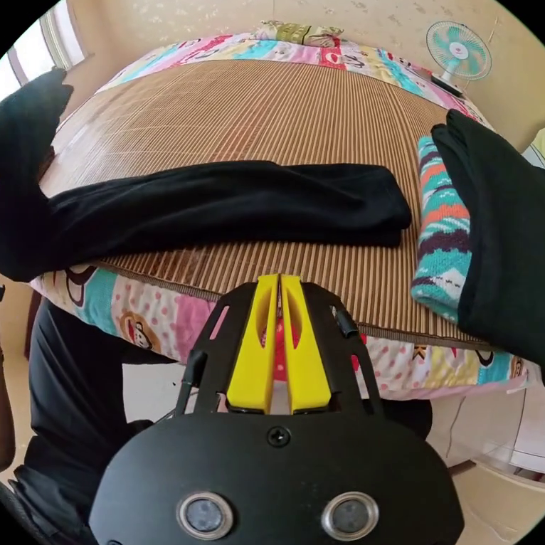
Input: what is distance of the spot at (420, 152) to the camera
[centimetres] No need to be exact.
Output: ~26 centimeters.
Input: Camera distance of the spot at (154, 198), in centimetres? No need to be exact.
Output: ~22 centimeters.
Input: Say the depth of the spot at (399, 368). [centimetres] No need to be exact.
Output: ~18 centimeters.
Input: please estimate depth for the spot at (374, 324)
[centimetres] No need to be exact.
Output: ~20 centimeters.
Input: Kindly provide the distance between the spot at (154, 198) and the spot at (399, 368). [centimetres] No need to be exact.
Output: ~36 centimeters.
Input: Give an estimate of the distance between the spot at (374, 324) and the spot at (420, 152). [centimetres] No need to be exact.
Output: ~32 centimeters.
